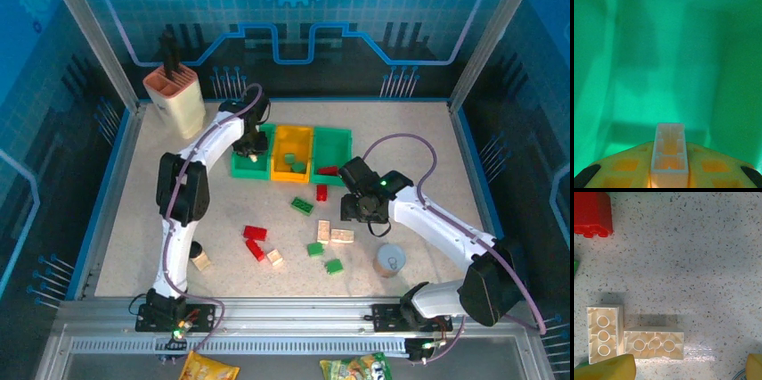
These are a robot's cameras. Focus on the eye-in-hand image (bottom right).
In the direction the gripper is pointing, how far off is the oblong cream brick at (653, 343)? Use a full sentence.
The forward offset of the oblong cream brick at (653, 343) from the gripper's fingertips along the tool axis is 7.5 cm.
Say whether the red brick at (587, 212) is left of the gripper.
Yep
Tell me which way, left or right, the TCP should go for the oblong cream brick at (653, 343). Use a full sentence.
For alignment with the oblong cream brick at (653, 343), the direction of travel is left.
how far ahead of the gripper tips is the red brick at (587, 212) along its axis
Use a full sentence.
The gripper's remaining advance to be level with the red brick at (587, 212) is 10.8 cm.
